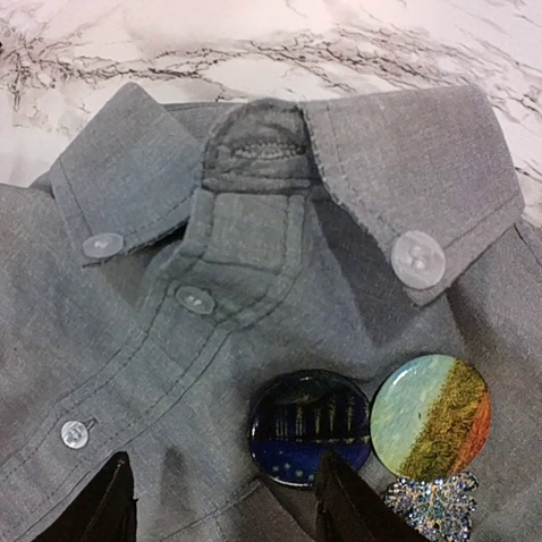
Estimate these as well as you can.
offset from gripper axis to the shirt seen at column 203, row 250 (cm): left: 0.5 / up: 5.5
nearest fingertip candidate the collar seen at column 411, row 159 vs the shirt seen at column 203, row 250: shirt
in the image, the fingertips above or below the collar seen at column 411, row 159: below
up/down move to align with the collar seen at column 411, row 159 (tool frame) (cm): up: 7.7
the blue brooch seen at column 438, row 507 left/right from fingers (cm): right: 7.6
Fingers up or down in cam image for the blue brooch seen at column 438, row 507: down
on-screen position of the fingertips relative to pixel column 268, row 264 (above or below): below
